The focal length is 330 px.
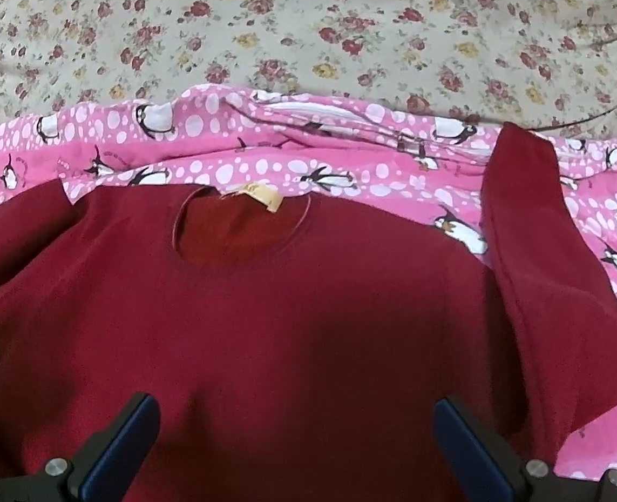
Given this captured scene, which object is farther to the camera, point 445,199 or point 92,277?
point 445,199

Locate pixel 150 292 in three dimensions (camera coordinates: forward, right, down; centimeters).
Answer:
(18.4, -9.6, 2.3)

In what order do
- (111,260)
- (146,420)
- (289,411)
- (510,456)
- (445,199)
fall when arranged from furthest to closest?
(445,199) > (111,260) > (289,411) > (146,420) > (510,456)

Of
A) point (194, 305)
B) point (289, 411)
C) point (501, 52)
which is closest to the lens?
point (289, 411)

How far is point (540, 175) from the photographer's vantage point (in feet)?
0.92

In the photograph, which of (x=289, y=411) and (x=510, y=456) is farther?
(x=289, y=411)

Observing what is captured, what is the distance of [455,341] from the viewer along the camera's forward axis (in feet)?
0.50

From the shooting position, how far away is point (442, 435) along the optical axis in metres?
0.10

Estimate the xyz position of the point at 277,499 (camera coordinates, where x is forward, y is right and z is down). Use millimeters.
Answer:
(101, -11, 95)

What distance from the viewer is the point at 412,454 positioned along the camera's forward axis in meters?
0.11

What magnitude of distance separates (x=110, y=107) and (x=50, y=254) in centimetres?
19.5

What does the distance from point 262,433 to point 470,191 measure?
288 millimetres

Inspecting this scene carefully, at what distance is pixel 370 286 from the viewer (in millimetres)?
183

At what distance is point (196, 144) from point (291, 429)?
0.985 feet

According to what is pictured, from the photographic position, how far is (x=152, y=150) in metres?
0.33

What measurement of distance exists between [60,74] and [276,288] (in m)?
0.49

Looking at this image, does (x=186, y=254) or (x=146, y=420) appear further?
(x=186, y=254)

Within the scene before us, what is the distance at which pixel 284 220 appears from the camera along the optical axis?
236 millimetres

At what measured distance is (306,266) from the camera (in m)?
0.20

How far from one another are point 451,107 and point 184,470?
38.3 centimetres

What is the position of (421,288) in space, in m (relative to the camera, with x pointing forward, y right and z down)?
(0.179, 0.065, 0.020)

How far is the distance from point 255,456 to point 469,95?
38.6 cm

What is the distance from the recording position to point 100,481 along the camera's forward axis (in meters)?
0.06
